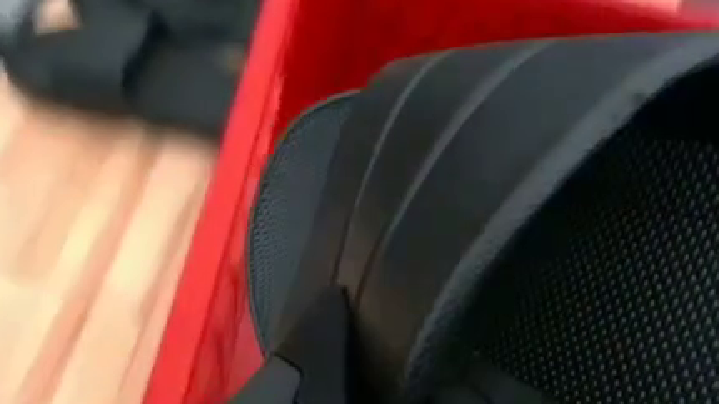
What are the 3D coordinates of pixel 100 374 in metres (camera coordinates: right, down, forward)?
(-0.200, 0.134, 0.393)

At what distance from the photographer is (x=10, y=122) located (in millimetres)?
464

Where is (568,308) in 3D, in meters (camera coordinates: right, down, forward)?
(0.049, 0.025, 0.133)

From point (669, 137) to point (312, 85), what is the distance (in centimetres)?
35.0

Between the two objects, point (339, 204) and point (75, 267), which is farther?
point (75, 267)

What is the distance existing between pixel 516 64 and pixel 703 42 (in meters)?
0.026

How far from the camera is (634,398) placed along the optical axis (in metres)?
0.122

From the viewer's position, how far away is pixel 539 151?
77 mm

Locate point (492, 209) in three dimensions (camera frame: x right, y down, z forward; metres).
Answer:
(0.018, 0.001, 0.076)

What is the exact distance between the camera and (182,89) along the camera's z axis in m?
0.498

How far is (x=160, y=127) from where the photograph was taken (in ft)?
1.618

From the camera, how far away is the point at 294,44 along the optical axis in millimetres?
380

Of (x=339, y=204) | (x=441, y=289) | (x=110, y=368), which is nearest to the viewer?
(x=441, y=289)

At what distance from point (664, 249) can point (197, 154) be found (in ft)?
1.427

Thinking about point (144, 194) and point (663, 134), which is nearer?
point (663, 134)

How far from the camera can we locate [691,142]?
0.125 meters

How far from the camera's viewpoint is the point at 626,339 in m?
0.126

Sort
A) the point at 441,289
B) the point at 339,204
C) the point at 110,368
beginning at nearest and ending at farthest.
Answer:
the point at 441,289
the point at 339,204
the point at 110,368

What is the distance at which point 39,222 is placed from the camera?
0.432m

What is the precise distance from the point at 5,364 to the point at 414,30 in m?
0.417

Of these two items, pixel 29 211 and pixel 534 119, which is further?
pixel 29 211

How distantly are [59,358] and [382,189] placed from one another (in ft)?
1.295

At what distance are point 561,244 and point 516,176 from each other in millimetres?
65
